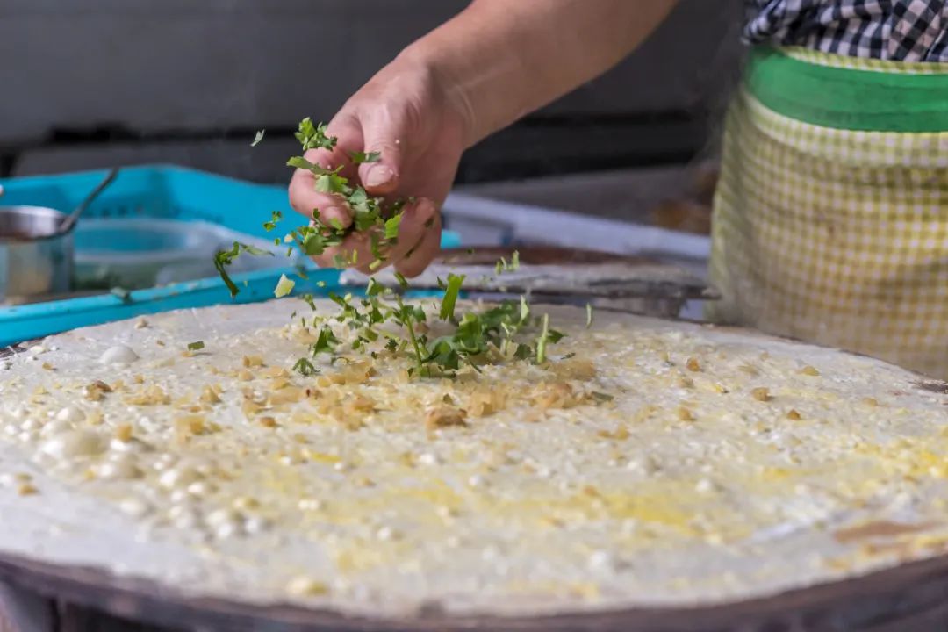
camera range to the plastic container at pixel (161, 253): 142.8 centimeters.
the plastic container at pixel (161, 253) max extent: 18.0 centimeters.
